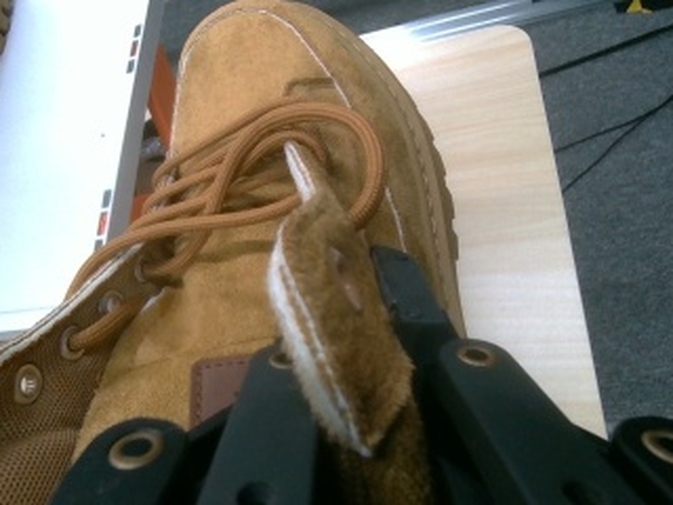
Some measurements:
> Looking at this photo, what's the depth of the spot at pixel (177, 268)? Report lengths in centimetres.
15.7 cm
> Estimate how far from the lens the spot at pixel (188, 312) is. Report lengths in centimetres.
14.7 cm
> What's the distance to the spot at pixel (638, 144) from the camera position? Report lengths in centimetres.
95.8 cm
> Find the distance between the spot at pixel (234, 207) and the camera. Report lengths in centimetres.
15.9 cm
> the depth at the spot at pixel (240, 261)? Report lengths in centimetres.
15.1 cm
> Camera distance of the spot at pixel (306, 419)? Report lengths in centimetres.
6.3 cm
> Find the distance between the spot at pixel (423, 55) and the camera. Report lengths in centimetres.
39.8 cm
